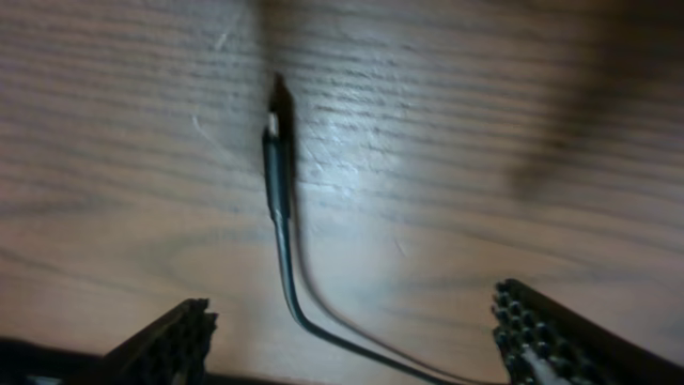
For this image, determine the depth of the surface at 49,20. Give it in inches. I'd say 3.2 inches.
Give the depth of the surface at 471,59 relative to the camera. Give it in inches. Depth: 3.0 inches.
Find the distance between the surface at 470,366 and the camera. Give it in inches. The camera is 7.8 inches from the surface at 470,366.
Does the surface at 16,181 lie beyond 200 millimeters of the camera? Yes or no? No.
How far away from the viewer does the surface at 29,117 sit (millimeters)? Estimated at 103 millimeters.
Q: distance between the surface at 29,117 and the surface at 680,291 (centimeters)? Somewhere around 22.6 centimeters.
